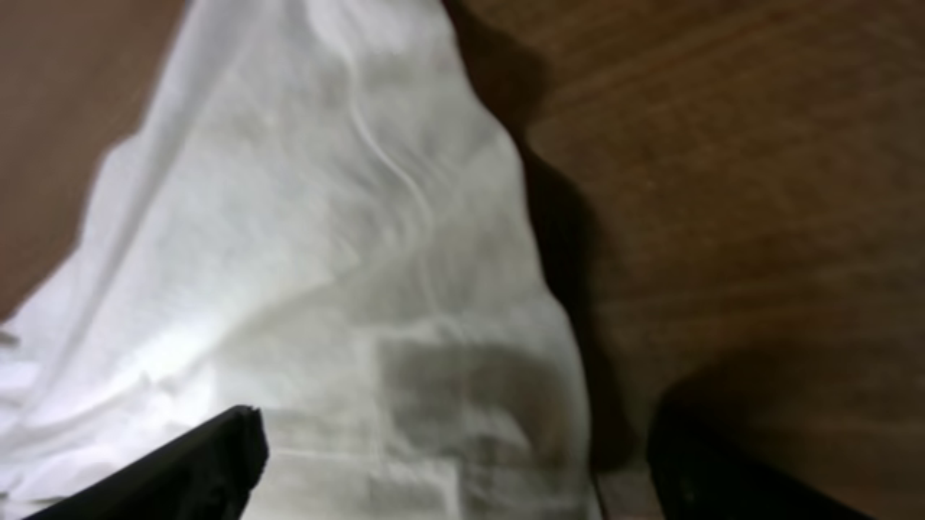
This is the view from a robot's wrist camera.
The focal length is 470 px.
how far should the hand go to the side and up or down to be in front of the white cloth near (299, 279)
Left 44 mm, up 11 mm
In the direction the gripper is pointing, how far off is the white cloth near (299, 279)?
45 mm
